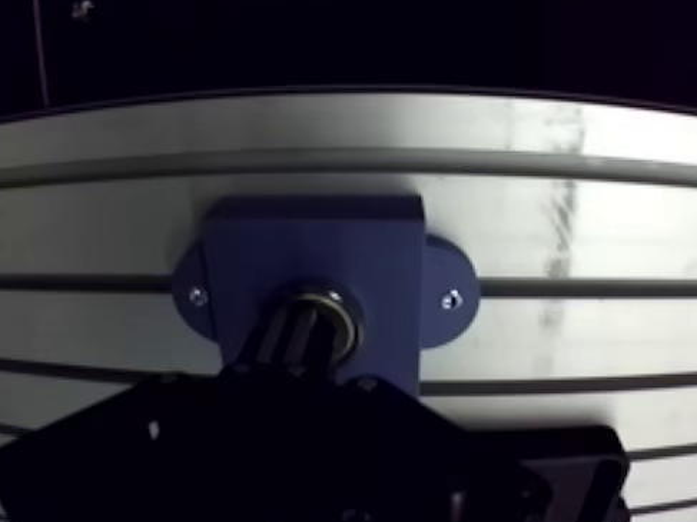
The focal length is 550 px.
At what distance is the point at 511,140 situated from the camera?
183 mm

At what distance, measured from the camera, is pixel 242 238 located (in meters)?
0.181

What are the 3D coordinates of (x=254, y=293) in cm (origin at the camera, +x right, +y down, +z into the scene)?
(-3.3, 1.1, 18.9)

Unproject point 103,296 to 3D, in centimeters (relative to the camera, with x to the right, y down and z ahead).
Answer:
(-10.8, 1.5, 22.4)

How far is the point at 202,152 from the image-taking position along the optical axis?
0.194 meters

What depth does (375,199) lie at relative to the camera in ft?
0.624

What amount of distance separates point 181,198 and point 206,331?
0.176ft

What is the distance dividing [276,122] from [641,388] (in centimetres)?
19.9

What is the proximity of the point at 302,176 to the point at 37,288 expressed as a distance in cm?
14.0

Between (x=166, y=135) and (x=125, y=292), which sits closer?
(x=166, y=135)

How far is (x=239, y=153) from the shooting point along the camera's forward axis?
197mm

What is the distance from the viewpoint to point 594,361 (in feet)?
0.718

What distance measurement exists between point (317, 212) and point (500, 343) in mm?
95

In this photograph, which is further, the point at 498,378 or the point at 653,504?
the point at 653,504

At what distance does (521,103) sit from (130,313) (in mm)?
180

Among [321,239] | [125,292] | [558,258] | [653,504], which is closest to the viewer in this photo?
[321,239]

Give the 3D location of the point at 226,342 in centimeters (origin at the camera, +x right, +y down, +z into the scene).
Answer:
(-4.5, 3.0, 19.9)

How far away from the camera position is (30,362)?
9.95 inches

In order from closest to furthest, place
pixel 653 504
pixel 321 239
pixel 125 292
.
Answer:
pixel 321 239
pixel 125 292
pixel 653 504

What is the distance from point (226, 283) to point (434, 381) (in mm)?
104

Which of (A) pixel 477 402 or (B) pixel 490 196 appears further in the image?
(A) pixel 477 402

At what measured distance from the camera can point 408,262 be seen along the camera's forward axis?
0.179m

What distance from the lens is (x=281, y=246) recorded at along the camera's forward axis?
0.181m
